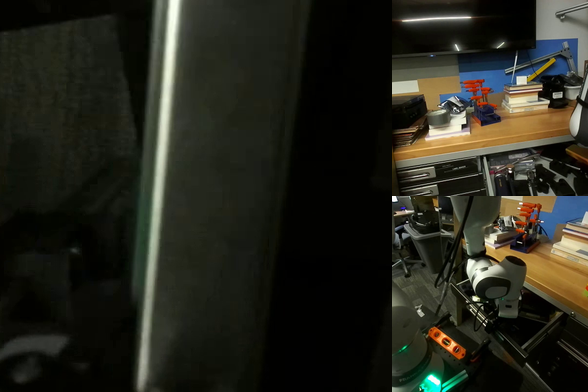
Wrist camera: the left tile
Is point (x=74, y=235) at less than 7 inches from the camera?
no
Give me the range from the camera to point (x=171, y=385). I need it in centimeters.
I'd estimate 9.6 centimeters.
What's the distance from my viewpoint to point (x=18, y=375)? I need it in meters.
0.112 meters.
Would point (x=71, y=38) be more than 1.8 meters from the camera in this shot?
no
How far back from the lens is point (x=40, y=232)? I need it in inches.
Looks like 9.2 inches.
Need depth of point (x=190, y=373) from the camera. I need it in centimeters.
About 9.8 centimeters from the camera.
